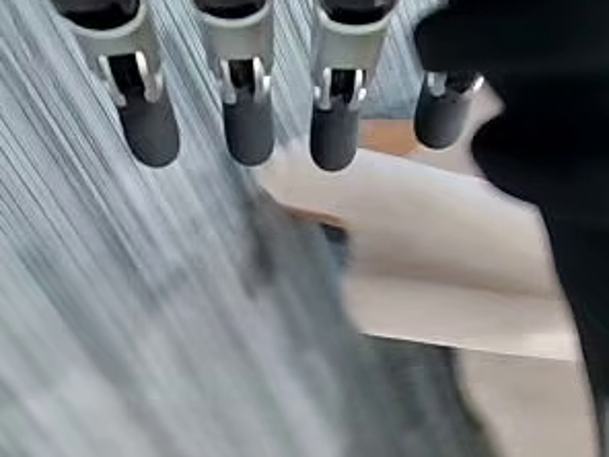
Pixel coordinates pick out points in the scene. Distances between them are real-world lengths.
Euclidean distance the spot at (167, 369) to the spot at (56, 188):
23.4 centimetres
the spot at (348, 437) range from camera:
83.4 centimetres
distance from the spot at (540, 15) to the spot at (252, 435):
75.5 centimetres
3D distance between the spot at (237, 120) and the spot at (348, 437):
73.1 centimetres
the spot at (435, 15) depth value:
6.9 centimetres
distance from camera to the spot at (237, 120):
17.9 centimetres
